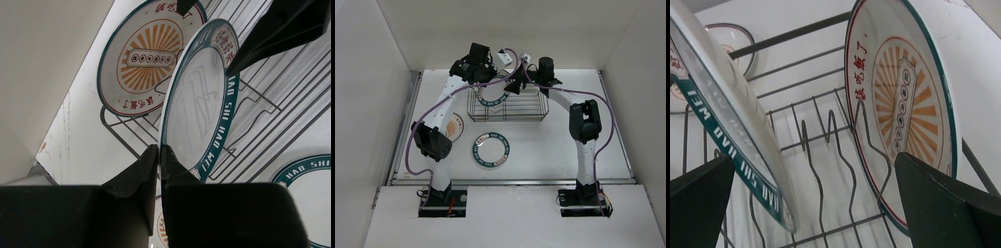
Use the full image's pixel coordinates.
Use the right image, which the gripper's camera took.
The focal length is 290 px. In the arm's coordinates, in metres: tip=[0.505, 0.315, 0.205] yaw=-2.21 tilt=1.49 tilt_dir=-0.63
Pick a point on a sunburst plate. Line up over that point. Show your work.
Sunburst plate: at (902, 100)
Spot straight below the gripper: (845, 239)
Error right in the picture ≈ 0.062 m
Error up in the picture ≈ 0.078 m
Picture right, in the arm's axes = (cos(yaw), sin(yaw)) = (cos(-2.21), sin(-2.21)) = (-0.597, -0.803)
Picture up, in the arm's axes = (-sin(yaw), cos(yaw)) = (0.803, -0.597)
Move = error right × picture right + error up × picture up = 0.062 × (-0.597, -0.803) + 0.078 × (0.803, -0.597) = (0.026, -0.096) m
Target = tip + move = (0.505, 0.315) + (0.026, -0.096) = (0.531, 0.219) m
Distance to move = √(0.026² + (-0.096)²) = 0.099 m
Lined up already (within 0.02 m)? 0.099 ≥ 0.02, so no
